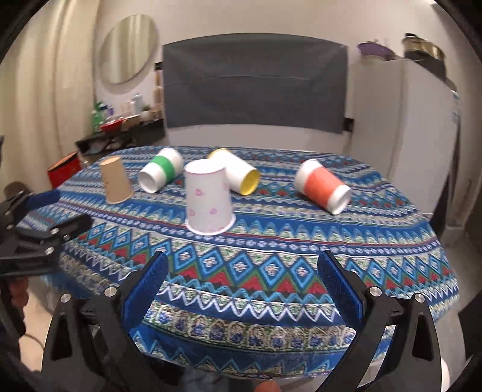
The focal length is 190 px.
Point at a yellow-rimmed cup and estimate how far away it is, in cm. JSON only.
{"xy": [243, 176], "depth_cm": 31.8}
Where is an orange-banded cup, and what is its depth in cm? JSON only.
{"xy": [313, 180], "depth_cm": 29.6}
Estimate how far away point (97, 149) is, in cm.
96.3
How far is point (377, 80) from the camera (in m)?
0.589
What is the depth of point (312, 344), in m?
0.121
